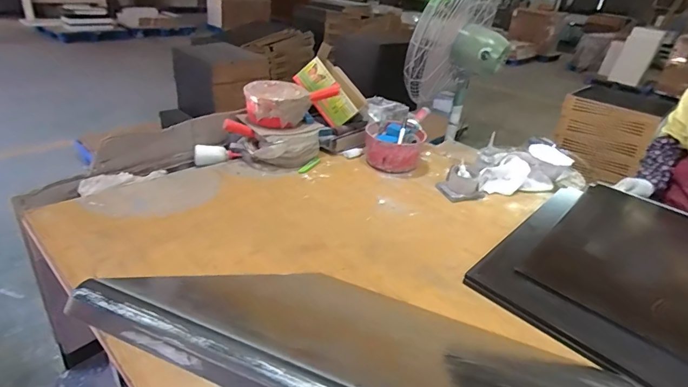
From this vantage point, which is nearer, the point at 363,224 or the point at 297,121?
the point at 363,224

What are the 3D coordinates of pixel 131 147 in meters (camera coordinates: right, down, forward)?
(-0.582, -0.125, 1.104)

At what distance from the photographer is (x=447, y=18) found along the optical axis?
1391mm

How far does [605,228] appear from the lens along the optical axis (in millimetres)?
1021

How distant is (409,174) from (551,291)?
593mm

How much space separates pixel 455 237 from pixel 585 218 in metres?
0.335

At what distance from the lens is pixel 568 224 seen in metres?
1.007

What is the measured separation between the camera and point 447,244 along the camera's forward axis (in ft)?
3.285

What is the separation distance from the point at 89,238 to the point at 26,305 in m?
0.980

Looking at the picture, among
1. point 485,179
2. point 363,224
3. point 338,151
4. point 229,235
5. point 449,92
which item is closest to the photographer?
point 229,235

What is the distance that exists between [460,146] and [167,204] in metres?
1.055

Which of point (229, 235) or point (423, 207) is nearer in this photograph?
point (229, 235)

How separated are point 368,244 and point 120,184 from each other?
2.147ft

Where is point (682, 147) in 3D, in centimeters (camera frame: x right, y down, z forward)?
(107.9, -14.8, 128.5)

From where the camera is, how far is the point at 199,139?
1.248m

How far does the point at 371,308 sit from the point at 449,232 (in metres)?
0.420

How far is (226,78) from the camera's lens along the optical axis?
2594 millimetres

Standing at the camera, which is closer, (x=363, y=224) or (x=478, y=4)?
(x=363, y=224)

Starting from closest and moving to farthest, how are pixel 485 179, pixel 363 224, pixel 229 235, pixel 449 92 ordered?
pixel 229 235 < pixel 363 224 < pixel 485 179 < pixel 449 92

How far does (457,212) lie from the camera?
1.134 meters

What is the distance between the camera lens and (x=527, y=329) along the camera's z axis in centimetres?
79.1

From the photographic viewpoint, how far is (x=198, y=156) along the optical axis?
4.098ft

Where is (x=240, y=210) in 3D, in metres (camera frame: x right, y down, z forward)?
(-0.260, 0.043, 1.010)
